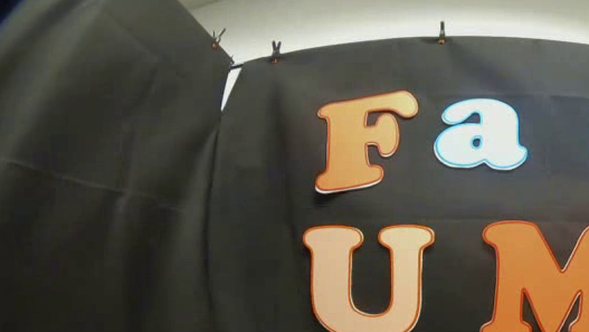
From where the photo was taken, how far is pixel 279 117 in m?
1.118

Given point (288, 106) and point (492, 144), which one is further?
point (288, 106)

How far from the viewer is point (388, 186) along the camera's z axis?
848 mm

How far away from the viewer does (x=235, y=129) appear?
114.0 centimetres

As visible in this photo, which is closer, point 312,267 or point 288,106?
point 312,267

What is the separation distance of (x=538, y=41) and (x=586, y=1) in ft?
3.223

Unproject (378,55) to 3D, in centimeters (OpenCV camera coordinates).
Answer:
(23.1, -41.0, 109.3)

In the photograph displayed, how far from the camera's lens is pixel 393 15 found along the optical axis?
5.489 feet

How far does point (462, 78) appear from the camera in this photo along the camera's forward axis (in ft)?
3.004

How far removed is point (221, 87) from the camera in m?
1.179

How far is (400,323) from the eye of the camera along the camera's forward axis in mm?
693

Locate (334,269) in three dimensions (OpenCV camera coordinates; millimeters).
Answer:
(90, 278, 815)

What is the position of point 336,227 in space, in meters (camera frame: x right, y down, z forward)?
(0.104, 0.170, 0.861)

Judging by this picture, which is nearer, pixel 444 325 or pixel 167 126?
pixel 444 325

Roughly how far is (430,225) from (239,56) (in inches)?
43.82

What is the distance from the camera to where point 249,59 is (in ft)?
4.617

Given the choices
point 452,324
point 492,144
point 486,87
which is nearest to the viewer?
point 452,324

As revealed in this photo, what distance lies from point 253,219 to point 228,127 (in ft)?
1.178

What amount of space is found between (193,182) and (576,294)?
99.3 centimetres

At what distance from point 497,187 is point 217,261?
2.431ft

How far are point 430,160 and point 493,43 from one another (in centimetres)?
51.8

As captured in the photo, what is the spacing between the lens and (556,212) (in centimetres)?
63.2

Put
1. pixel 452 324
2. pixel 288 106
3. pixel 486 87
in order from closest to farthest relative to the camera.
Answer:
pixel 452 324 → pixel 486 87 → pixel 288 106
